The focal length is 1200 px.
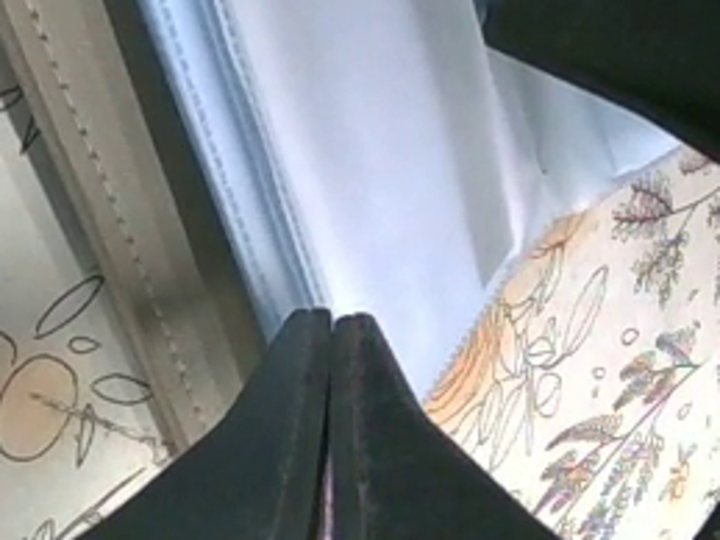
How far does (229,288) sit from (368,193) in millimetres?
23

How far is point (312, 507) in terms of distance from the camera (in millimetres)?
91

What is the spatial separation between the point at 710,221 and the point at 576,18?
11.7cm

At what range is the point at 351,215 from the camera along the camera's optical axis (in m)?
0.16

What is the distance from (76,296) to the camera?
14.4cm

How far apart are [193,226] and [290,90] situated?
0.02 metres

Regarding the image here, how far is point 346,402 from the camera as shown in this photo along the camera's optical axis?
0.11 meters

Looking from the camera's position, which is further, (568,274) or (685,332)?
(685,332)

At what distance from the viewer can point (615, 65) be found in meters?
0.18

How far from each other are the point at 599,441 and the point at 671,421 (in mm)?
33

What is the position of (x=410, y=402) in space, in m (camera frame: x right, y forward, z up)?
(0.005, 0.112, -0.012)

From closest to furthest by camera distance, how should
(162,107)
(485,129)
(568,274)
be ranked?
(162,107) → (485,129) → (568,274)

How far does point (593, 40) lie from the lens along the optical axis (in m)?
0.17

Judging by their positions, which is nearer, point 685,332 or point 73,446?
point 73,446

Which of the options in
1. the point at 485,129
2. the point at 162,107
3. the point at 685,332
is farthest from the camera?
the point at 685,332

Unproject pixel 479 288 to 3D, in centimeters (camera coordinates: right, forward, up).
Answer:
(1.9, 18.8, -0.3)

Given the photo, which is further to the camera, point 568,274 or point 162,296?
point 568,274

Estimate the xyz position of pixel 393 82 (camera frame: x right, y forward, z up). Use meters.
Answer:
(0.004, 0.163, 0.026)

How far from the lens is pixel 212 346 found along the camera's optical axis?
15.8 cm

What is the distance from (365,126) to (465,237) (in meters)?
0.03

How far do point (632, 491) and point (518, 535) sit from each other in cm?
19.0

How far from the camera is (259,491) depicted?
0.09 m

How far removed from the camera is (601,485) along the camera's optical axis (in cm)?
25.3
